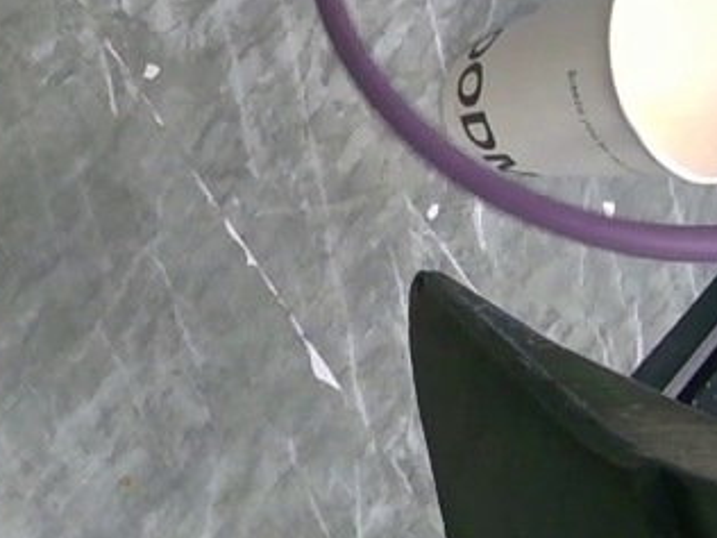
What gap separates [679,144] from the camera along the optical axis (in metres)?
0.346

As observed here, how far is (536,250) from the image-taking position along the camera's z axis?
0.438 metres

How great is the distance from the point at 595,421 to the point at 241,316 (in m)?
0.275

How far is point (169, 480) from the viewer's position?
1.117 ft

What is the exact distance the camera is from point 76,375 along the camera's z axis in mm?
320

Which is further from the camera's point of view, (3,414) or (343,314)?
(343,314)

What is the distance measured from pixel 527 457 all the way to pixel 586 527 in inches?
0.58

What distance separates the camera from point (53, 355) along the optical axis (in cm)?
31.5

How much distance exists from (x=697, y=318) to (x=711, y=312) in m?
0.012

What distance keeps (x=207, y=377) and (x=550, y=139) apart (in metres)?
0.162

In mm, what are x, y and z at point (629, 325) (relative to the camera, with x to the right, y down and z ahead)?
(132, 27, 471)

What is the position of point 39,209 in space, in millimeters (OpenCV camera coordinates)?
(-116, -21, 312)

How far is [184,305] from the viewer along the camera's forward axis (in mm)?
343

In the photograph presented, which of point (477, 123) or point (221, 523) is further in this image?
point (477, 123)

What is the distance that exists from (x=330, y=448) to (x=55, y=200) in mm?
153

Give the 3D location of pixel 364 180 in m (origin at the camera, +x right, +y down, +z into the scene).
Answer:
(0.002, -0.038, 0.386)

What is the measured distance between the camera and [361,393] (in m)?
0.387

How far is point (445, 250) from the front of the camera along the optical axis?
41.0cm

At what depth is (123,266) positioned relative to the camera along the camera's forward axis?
329 millimetres

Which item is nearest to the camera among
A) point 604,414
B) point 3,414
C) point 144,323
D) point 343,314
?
point 604,414

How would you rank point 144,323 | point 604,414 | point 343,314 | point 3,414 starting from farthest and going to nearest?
point 343,314
point 144,323
point 3,414
point 604,414

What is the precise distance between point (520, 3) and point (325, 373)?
20.2cm

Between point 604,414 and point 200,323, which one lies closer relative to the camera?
point 604,414
